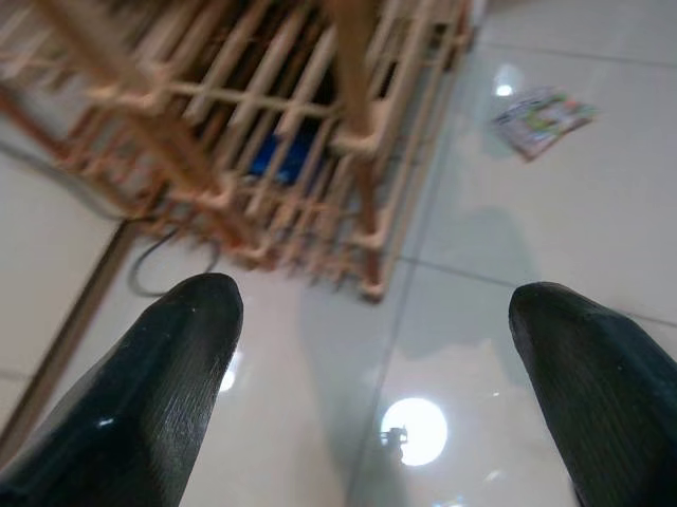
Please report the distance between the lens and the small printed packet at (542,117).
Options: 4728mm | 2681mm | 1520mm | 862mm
862mm
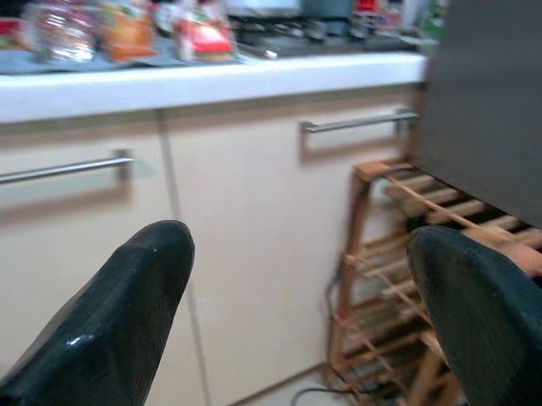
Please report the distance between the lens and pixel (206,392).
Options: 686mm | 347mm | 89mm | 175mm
686mm
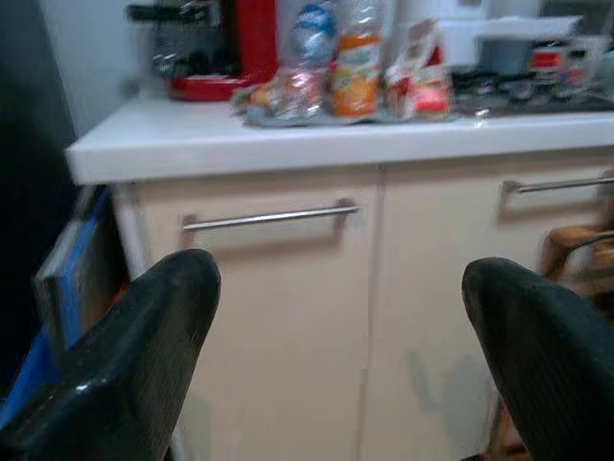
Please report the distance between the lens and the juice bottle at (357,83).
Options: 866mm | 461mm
461mm
